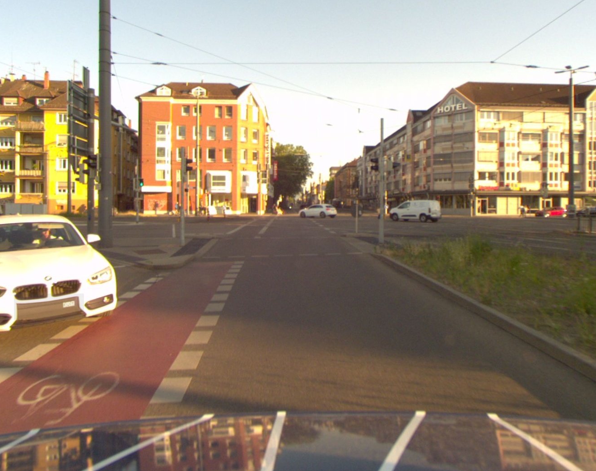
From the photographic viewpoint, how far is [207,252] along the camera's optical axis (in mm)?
13623

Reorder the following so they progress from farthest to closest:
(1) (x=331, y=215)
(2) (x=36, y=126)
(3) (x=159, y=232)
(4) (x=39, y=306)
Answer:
(2) (x=36, y=126) > (1) (x=331, y=215) > (3) (x=159, y=232) > (4) (x=39, y=306)

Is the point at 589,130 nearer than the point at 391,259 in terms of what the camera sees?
No

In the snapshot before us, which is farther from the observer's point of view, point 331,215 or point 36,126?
point 36,126

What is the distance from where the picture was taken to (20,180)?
57.9 m

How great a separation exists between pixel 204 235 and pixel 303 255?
8690 mm

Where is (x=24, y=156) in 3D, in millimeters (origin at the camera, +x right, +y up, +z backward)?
(-39596, 11476, -56960)

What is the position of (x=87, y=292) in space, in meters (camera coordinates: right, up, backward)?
(-2.67, -0.71, -5.13)

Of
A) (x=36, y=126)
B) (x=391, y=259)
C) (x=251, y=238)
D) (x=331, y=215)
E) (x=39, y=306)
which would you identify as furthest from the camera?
(x=36, y=126)

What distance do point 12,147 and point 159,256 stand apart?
196 ft

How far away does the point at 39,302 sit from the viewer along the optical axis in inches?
181

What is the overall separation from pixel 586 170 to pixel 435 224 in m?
49.0

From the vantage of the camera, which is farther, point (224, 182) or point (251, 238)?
point (224, 182)

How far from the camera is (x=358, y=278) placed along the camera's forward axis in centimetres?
857

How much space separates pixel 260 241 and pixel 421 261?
872 cm

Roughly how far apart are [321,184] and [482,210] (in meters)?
24.9

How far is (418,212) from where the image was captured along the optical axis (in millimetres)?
34237

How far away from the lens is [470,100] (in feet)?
202

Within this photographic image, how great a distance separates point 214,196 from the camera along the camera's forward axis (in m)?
69.2

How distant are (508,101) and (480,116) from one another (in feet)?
19.6

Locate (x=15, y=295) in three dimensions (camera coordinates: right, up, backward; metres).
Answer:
(-3.20, -0.66, -4.55)

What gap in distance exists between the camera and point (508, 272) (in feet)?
26.0

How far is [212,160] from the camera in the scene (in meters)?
59.7
